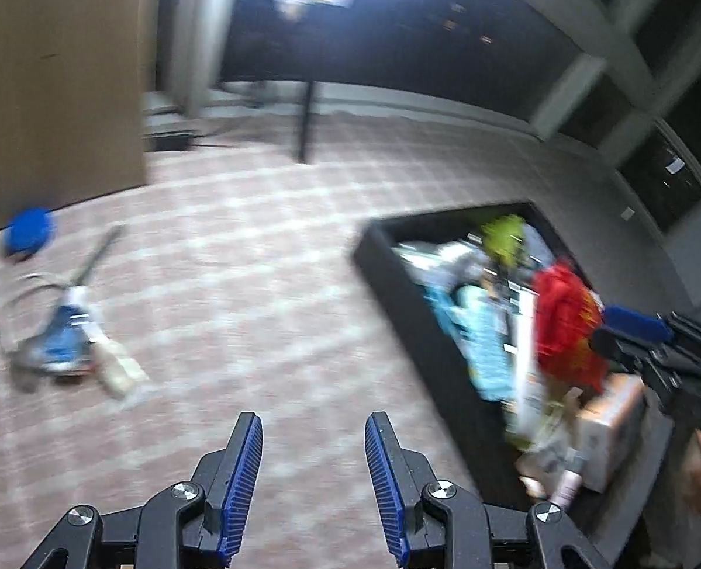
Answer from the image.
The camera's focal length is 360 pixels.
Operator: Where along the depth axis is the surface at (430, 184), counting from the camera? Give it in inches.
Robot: about 18.6 inches
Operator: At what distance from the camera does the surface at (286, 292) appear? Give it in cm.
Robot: about 29.8 centimetres
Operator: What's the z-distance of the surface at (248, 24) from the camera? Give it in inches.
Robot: about 13.5 inches
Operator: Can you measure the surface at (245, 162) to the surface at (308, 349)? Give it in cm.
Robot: about 22.5 centimetres
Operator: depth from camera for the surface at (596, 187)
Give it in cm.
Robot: about 91.6 centimetres
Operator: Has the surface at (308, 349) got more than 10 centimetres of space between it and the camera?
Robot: yes
